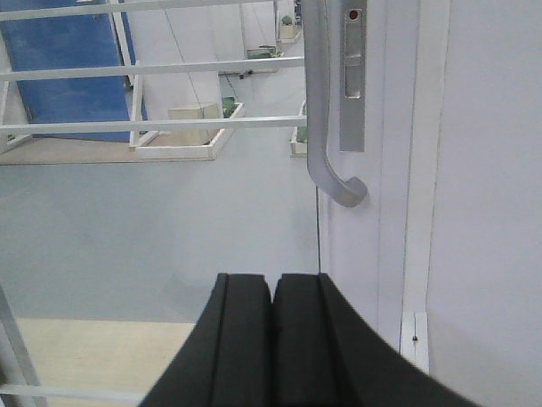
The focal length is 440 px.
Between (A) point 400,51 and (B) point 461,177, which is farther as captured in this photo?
(B) point 461,177

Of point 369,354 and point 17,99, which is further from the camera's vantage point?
point 17,99

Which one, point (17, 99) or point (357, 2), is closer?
point (357, 2)

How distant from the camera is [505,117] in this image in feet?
1.567

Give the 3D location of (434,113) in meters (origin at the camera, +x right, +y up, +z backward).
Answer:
(0.179, 0.099, -0.480)

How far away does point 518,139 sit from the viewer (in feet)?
1.599

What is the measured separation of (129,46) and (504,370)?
0.653 m

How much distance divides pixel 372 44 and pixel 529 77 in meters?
0.167

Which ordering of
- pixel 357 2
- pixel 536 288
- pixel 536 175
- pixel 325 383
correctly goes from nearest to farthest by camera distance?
pixel 325 383 < pixel 357 2 < pixel 536 175 < pixel 536 288

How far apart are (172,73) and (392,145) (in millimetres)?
262

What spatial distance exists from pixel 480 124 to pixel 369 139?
4.72 inches

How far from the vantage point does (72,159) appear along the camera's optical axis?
0.581m

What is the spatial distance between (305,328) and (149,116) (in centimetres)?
48.3

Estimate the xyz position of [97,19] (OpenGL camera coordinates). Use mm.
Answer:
(-192, 205, -486)

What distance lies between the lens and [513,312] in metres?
0.590

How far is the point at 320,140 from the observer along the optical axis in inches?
17.69

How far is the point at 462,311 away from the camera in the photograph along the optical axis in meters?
0.597

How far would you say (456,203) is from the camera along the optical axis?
530 mm

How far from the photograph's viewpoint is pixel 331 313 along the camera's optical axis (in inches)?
3.80

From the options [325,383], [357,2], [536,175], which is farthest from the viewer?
[536,175]

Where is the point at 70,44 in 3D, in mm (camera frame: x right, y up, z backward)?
(-230, 183, -504)

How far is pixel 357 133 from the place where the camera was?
1.612ft

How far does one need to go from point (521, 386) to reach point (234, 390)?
0.710 meters
